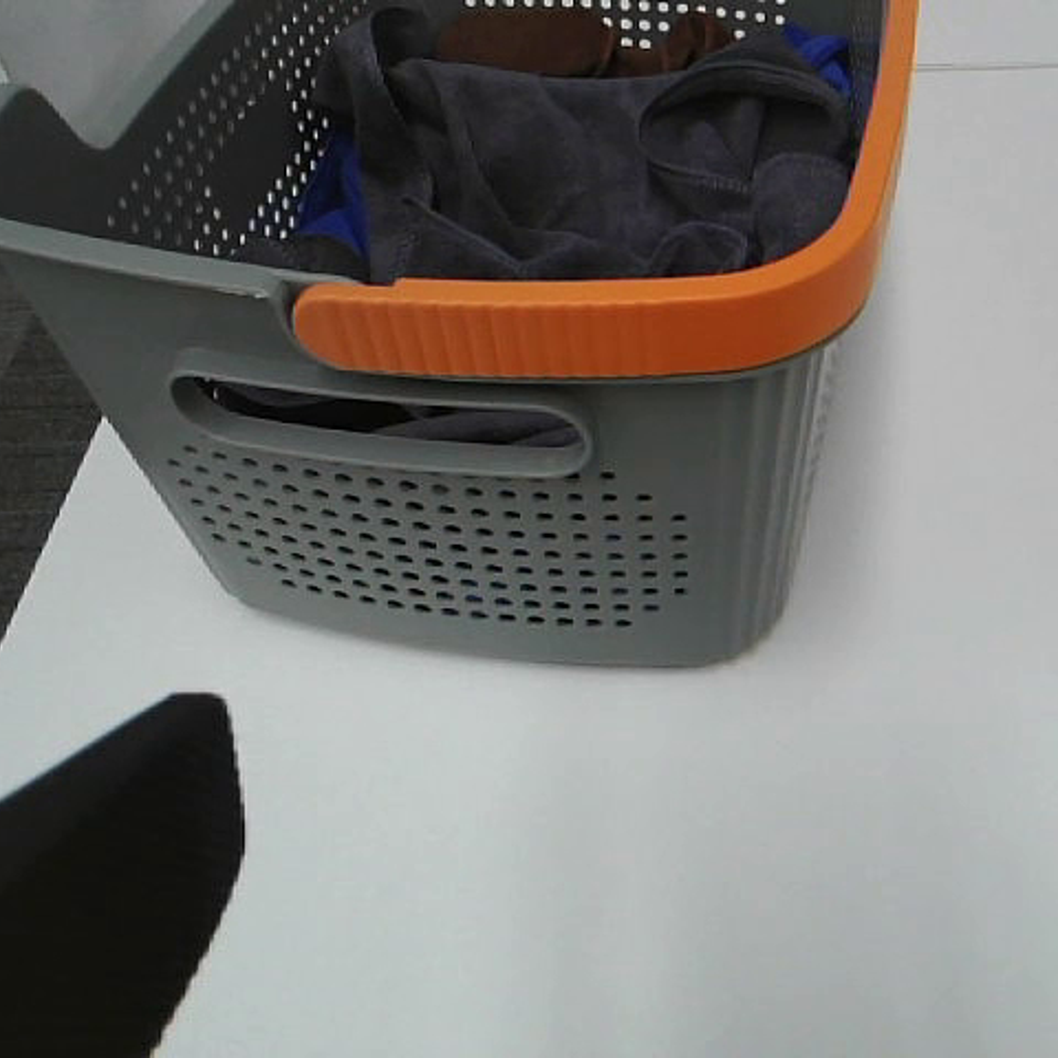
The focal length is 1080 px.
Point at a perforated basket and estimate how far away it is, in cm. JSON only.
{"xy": [633, 545], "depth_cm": 33.9}
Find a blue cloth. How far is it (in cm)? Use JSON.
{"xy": [829, 54], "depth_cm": 51.7}
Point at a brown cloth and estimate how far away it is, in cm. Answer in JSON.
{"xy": [530, 42], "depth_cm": 56.9}
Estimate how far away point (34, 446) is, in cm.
141.9
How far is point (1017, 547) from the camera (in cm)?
44.5
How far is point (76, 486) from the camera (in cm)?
47.9
